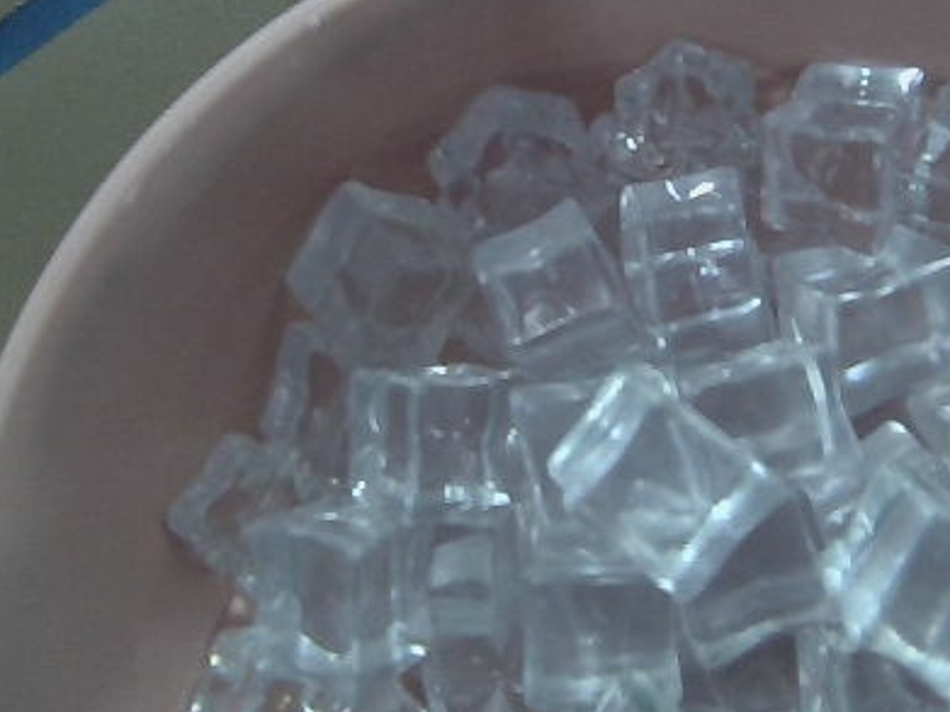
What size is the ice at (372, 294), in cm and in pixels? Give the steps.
Actual size: about 3.0 cm
Opposite edges: (340, 359), (419, 200)
Size in pixels = sqrt((419 - 340)^2 + (359 - 200)^2) = 178 px
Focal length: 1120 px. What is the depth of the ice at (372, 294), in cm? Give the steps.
Distance from the camera = focal length * actual size / size in pixels = 1120 * 3.0 / 178 = 18.9 cm
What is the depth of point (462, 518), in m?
0.182
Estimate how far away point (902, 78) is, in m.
0.182
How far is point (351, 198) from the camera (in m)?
0.189
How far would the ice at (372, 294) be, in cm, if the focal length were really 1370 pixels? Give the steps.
Distance from the camera = focal length * actual size / size in pixels = 1370 * 3.0 / 178 = 23.1 cm
